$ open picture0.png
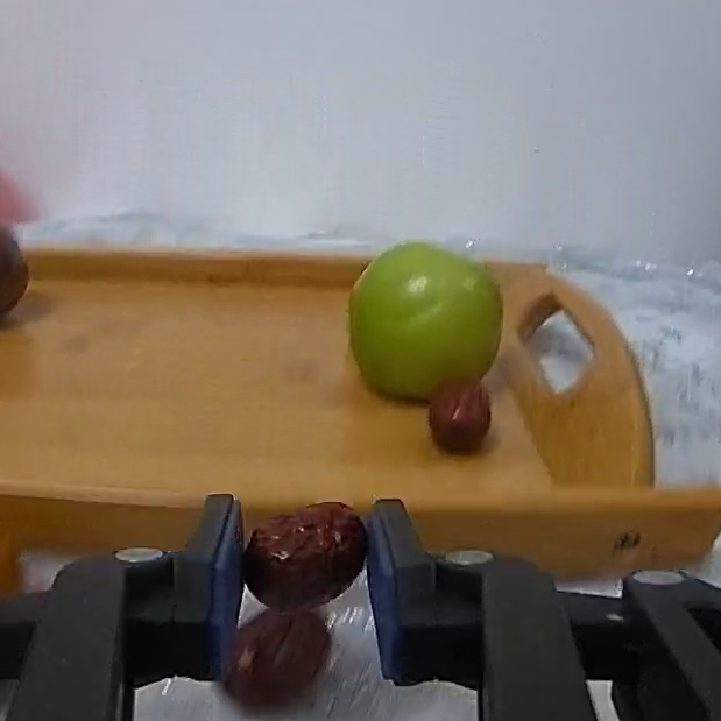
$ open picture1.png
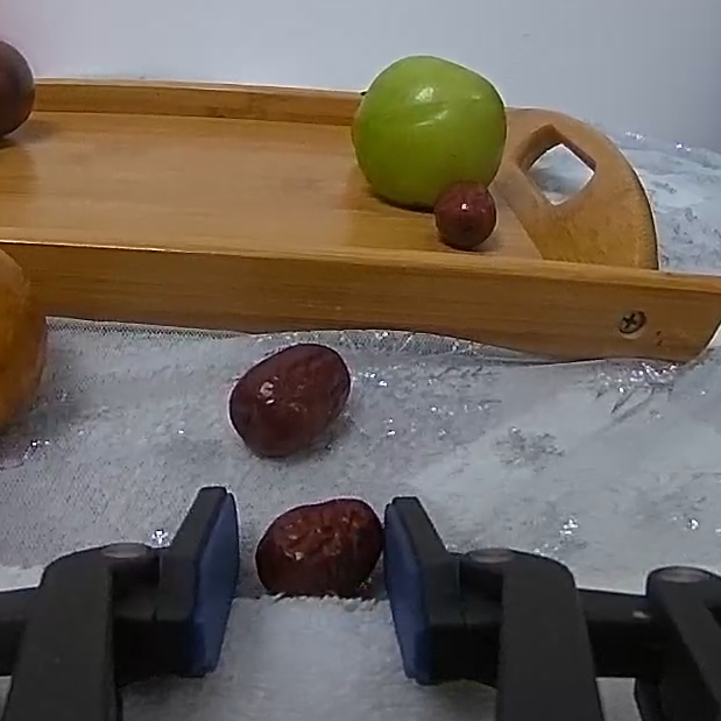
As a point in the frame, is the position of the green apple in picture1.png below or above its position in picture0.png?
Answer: above
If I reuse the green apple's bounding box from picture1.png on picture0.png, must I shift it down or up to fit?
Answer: down
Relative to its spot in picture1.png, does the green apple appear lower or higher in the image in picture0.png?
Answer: lower
